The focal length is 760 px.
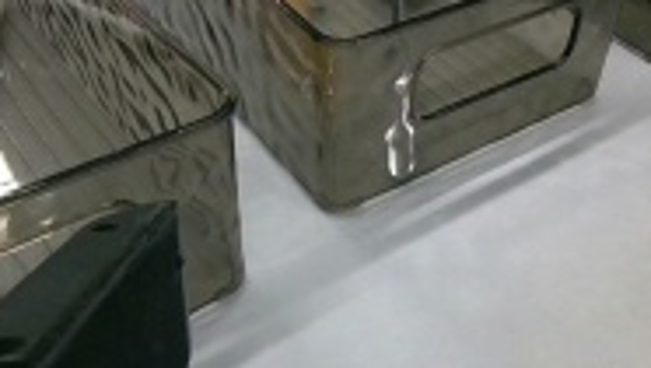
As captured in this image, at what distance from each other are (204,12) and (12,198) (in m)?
0.15

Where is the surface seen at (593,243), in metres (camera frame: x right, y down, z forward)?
(0.101, 0.022, 0.277)

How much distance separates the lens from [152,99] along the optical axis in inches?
10.71

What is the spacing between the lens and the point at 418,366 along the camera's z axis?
240mm

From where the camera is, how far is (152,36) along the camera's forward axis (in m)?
0.25

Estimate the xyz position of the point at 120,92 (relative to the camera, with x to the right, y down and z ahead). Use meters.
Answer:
(-0.077, -0.035, 0.302)

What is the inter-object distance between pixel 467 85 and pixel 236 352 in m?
0.17

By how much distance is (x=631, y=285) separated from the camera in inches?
10.30

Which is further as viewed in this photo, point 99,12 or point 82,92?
point 82,92

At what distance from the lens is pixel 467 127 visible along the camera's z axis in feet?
0.98

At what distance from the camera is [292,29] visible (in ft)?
0.83

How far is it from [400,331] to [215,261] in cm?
6.4

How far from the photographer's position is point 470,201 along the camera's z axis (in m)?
0.29

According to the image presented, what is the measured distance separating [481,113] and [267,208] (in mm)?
91

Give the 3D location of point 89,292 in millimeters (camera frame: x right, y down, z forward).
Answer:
(-23, 11, 78)

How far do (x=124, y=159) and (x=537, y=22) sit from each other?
9.18 inches

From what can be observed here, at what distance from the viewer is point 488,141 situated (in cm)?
31.3

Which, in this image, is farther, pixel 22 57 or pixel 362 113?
pixel 22 57

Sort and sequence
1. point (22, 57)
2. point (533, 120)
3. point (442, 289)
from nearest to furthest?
point (442, 289)
point (533, 120)
point (22, 57)

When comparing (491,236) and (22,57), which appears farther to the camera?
(22,57)

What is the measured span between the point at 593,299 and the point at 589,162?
0.246 ft

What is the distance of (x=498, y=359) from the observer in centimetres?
24.0

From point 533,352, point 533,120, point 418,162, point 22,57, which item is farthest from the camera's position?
point 22,57
